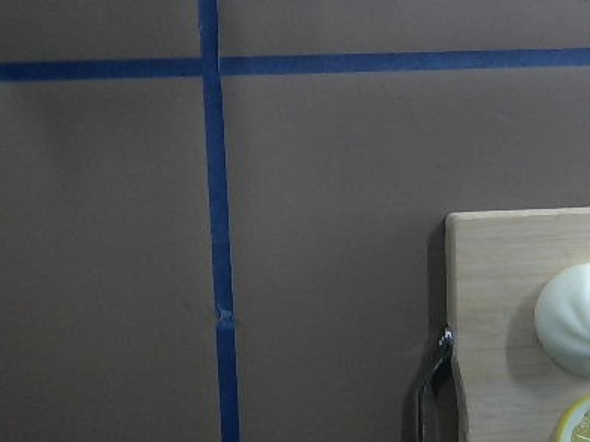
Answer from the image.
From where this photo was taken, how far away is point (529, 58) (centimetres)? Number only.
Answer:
37.0
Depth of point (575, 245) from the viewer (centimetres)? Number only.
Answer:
36.3
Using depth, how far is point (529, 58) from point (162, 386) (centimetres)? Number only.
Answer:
26.5
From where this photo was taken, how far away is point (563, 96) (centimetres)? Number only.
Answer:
37.2
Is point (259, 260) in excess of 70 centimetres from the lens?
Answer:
No.
